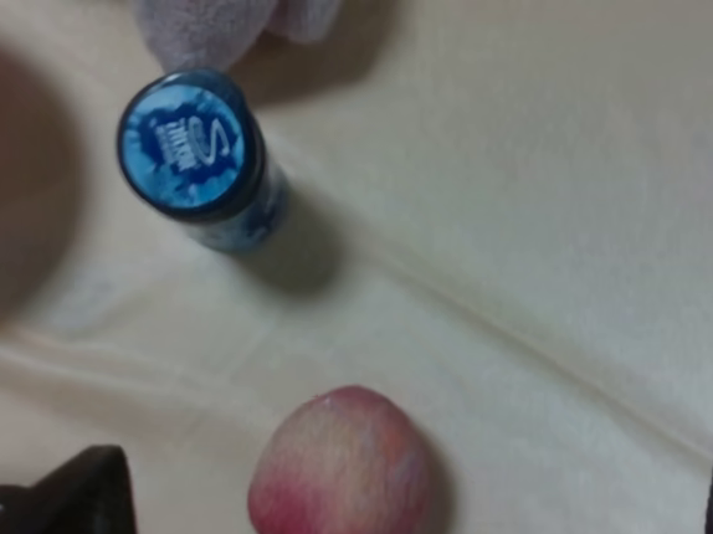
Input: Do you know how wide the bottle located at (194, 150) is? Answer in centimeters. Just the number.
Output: 4.6
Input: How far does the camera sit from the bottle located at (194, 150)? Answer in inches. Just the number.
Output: 9.9
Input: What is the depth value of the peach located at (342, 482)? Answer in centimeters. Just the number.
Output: 26.4
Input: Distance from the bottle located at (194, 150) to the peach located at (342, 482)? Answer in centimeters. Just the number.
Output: 12.5
